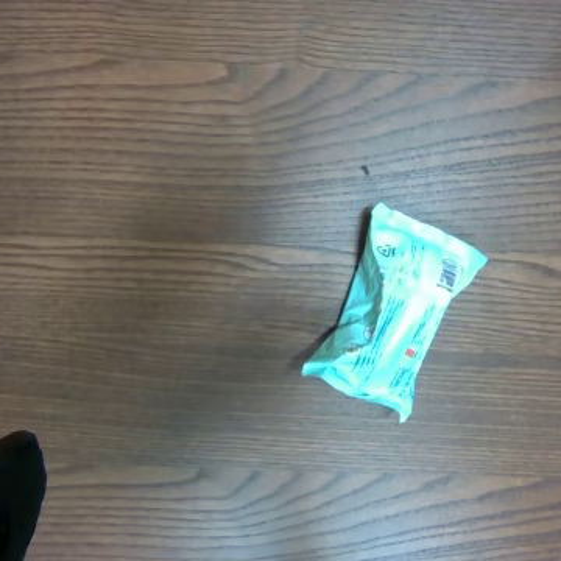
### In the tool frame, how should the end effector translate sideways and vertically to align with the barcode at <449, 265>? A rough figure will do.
10 centimetres to the right and 6 centimetres down

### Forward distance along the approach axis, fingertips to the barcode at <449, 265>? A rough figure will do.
around 23 centimetres

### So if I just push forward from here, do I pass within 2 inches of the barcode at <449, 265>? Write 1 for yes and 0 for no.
0

